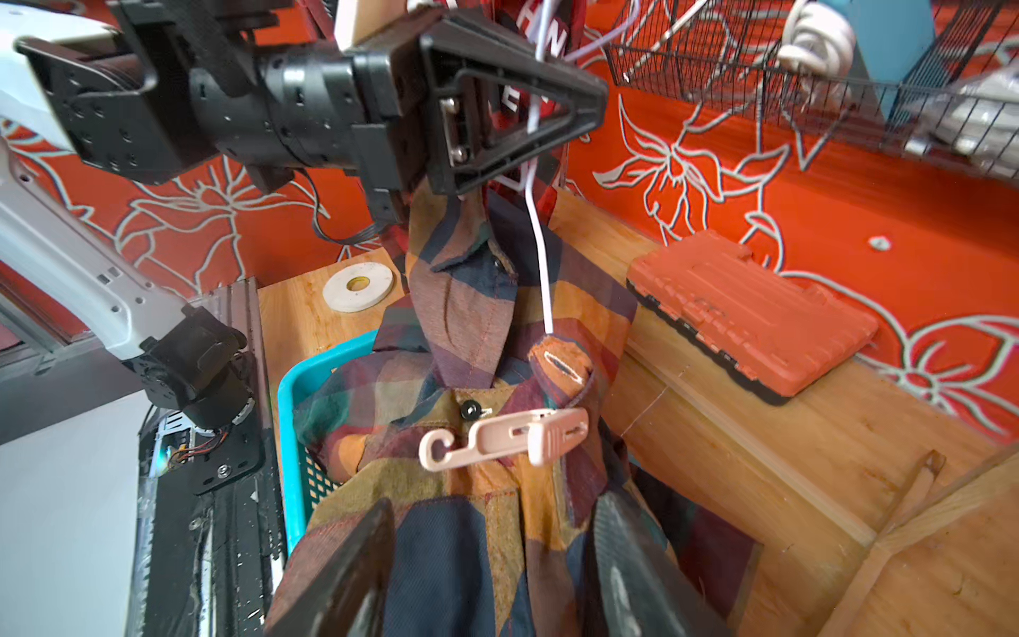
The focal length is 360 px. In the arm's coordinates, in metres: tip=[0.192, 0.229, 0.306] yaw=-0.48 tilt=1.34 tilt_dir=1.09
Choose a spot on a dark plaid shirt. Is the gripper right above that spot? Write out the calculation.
Dark plaid shirt: pixel (457, 552)
Spot straight below the gripper: (503, 602)
Gap right in the image ≈ -0.019 m
Gap up in the image ≈ 0.015 m
Image right, in the arm's axes = (cos(yaw), sin(yaw)) = (cos(-0.48), sin(-0.48)) = (0.887, -0.462)
Image up, in the arm's axes = (-sin(yaw), cos(yaw)) = (0.462, 0.887)
Move = gap right * image right + gap up * image up = -0.019 * (0.887, -0.462) + 0.015 * (0.462, 0.887) = (-0.010, 0.022) m
Goal = tip + move = (0.192, 0.229) + (-0.010, 0.022) = (0.182, 0.251) m
Length of the move = sqrt((-0.010)^2 + 0.022^2) = 0.024 m
Lined up (within 0.02 m)? 0.024 >= 0.02, so no
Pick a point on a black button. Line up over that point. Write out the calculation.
Black button: pixel (468, 410)
Spot straight below the gripper: (503, 602)
Gap right in the image ≈ -0.021 m
Gap up in the image ≈ 0.092 m
Image right, in the arm's axes = (cos(yaw), sin(yaw)) = (cos(-0.48), sin(-0.48)) = (0.887, -0.462)
Image up, in the arm's axes = (-sin(yaw), cos(yaw)) = (0.462, 0.887)
Move = gap right * image right + gap up * image up = -0.021 * (0.887, -0.462) + 0.092 * (0.462, 0.887) = (0.024, 0.091) m
Goal = tip + move = (0.192, 0.229) + (0.024, 0.091) = (0.216, 0.320) m
Length of the move = sqrt(0.024^2 + 0.091^2) = 0.094 m
Lined up before moving (within 0.02 m)? 0.094 >= 0.02, so no
